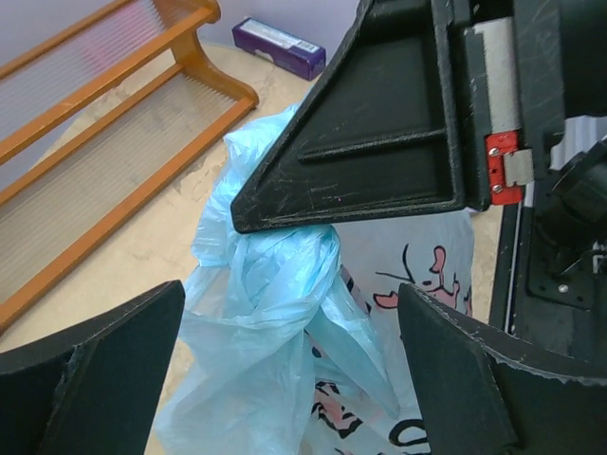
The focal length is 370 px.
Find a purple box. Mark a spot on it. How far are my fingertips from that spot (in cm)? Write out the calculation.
Where the fingertips would meet: at (289, 291), depth ≈ 14.8 cm
Purple box: at (289, 52), depth ≈ 63.5 cm
Ahead = object depth − fingertip depth = 63.5 − 14.8 = 48.7 cm
Right of the fingertips ≈ -2.6 cm
Down from the fingertips ≈ -33.2 cm
Distance = √(ahead² + right² + down²) = √(48.7² + (-2.6)² + (-33.2)²) = 59.0 cm
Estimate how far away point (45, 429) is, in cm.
7.0
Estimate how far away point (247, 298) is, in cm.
13.8
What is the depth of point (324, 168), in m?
0.125
